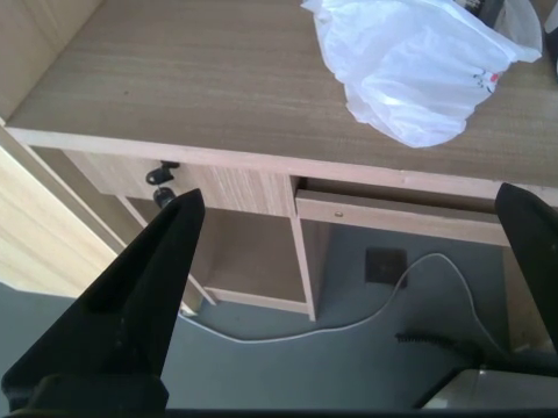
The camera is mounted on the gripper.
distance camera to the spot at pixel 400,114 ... 330 mm.
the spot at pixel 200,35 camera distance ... 501 mm.
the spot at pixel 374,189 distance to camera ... 452 mm.
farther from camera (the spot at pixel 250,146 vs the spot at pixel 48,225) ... The spot at pixel 48,225.
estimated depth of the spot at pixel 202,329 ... 996 mm.
